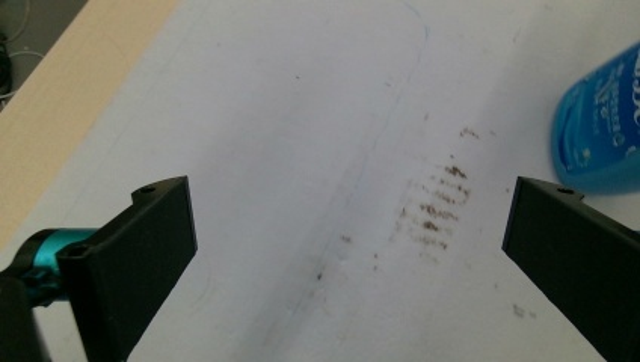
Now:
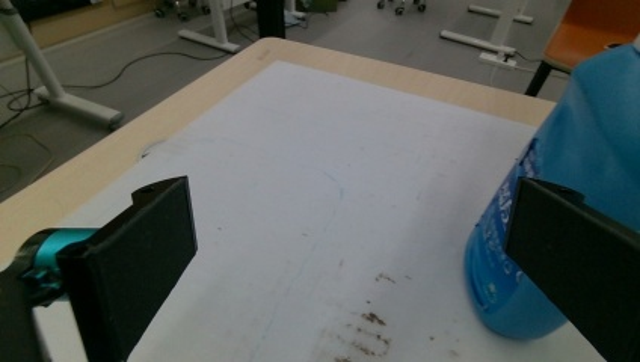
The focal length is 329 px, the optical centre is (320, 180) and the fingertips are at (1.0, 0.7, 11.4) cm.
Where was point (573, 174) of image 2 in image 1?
out of view
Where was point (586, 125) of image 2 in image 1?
out of view
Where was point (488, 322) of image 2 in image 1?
[566, 179]
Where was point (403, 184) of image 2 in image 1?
[500, 21]
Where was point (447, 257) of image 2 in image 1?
[535, 111]
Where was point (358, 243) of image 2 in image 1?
[444, 95]
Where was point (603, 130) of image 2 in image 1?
out of view
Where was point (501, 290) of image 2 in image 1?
[597, 158]
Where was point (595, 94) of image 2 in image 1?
out of view
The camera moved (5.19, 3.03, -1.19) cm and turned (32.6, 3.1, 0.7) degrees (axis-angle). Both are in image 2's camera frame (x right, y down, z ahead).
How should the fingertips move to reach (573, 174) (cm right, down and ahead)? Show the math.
Same point in image 1: out of view, so can't triangulate
Depth by eye ~ 14.5 cm
Right of the camera ~ 11.3 cm
Down from the camera ~ -0.3 cm
Offset = (right, down, depth) - fingertips = (11.3, -0.3, 14.5) - (1.0, 0.7, 11.4) = (10.3, -1.0, 3.1) cm
Would the fingertips close on that exact spot? no
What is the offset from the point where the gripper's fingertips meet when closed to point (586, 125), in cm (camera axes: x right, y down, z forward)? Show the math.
Same point in image 1: out of view, so can't triangulate
Depth by eye ~ 14.1 cm
Right of the camera ~ 11.6 cm
Down from the camera ~ -2.4 cm
Offset = (right, down, depth) - fingertips = (11.6, -2.4, 14.1) - (1.0, 0.7, 11.4) = (10.6, -3.1, 2.7) cm
Would the fingertips close on that exact spot? no
